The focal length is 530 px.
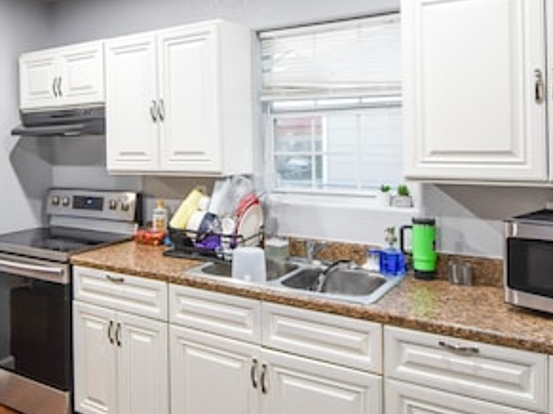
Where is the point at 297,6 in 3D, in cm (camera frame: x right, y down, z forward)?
(10, -105, 275)

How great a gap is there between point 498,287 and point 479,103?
2.59 ft

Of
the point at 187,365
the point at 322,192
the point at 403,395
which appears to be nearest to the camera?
the point at 403,395

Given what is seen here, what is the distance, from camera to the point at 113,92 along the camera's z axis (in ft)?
9.58

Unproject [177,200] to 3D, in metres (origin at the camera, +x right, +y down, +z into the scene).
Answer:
(-0.62, -0.04, 3.24)

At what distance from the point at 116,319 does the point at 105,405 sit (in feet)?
1.50

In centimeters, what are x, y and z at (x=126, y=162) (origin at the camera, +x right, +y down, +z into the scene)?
(-87, -26, 297)

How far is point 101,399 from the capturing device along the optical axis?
2737mm

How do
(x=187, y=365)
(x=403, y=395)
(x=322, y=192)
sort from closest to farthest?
(x=403, y=395) < (x=187, y=365) < (x=322, y=192)

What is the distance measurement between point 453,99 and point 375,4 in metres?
0.71

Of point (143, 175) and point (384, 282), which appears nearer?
point (384, 282)

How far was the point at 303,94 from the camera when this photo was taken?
2.88 m

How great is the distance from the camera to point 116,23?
3.28 m

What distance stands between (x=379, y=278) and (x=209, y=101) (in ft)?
3.75

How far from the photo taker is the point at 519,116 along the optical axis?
210cm

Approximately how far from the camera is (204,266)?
8.64ft

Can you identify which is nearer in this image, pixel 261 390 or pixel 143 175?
pixel 261 390

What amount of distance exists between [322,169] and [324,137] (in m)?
0.17

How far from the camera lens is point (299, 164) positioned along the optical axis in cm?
300

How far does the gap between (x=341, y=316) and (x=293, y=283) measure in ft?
1.74

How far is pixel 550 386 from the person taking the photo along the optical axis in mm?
1876

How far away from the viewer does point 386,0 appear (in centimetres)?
256

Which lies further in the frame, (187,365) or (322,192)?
(322,192)
